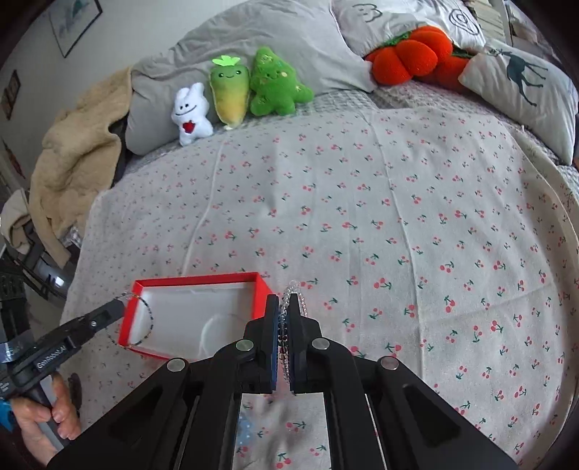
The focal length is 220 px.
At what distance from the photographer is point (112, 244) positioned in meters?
0.43

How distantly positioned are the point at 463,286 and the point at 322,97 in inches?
23.59

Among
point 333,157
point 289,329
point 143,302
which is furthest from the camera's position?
point 333,157

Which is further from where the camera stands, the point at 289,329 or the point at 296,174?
the point at 296,174

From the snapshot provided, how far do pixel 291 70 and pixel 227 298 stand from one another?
55.7 cm

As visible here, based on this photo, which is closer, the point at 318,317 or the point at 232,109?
the point at 318,317

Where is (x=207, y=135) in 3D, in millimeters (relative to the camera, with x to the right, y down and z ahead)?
(-218, -312, 557)

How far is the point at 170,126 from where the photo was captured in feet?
2.02

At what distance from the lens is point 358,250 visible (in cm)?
23.9

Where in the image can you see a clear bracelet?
(284, 311)

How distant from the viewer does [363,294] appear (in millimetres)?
215

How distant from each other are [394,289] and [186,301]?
22.7cm

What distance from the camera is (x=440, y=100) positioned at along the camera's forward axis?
36.4cm

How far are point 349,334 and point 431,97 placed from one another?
0.59 m

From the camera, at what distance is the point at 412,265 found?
0.688 ft

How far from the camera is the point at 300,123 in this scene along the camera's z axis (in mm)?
386

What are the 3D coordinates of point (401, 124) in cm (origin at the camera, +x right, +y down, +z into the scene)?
(21.6, -22.0, 32.4)

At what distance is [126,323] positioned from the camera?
0.21 metres
